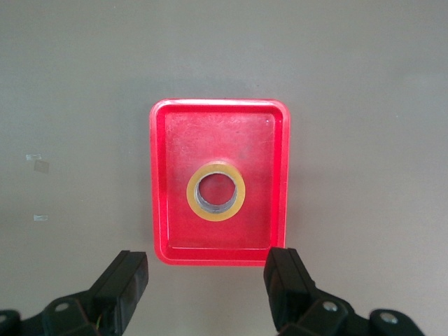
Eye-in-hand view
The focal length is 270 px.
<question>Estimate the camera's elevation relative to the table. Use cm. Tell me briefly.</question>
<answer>The camera is 55.0 cm above the table.</answer>
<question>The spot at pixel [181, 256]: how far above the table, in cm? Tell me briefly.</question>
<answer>The spot at pixel [181, 256] is 2.0 cm above the table.</answer>
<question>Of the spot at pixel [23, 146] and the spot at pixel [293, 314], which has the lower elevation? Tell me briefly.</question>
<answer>The one that's lower is the spot at pixel [23, 146].</answer>
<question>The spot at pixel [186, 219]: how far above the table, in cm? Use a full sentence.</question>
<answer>Relative to the table, the height of the spot at pixel [186, 219] is 0.0 cm.</answer>
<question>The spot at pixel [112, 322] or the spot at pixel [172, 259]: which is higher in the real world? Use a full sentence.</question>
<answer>Of the spot at pixel [112, 322] and the spot at pixel [172, 259], the spot at pixel [112, 322] is higher.</answer>
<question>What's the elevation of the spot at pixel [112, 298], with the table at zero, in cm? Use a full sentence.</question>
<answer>Measured up from the table, the spot at pixel [112, 298] is at 43.5 cm.</answer>
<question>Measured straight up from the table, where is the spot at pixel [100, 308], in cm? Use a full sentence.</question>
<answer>Measured up from the table, the spot at pixel [100, 308] is at 44.0 cm.</answer>
